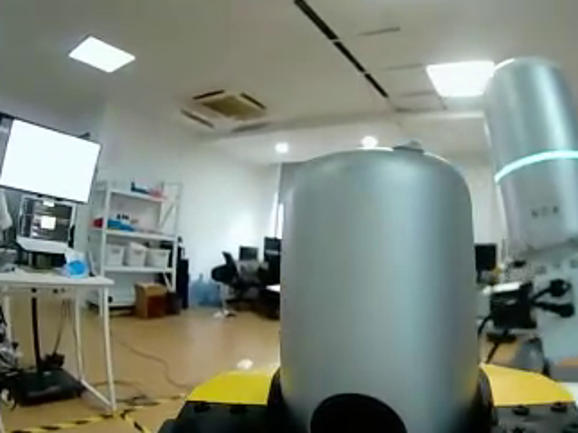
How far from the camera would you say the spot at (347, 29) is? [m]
2.615 m

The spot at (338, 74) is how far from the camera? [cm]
340.4 cm

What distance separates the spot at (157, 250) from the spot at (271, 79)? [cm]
264.8 cm

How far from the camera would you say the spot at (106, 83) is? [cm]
391.6 cm

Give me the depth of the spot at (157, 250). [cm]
482.9 cm

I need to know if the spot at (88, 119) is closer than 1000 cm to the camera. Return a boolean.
true

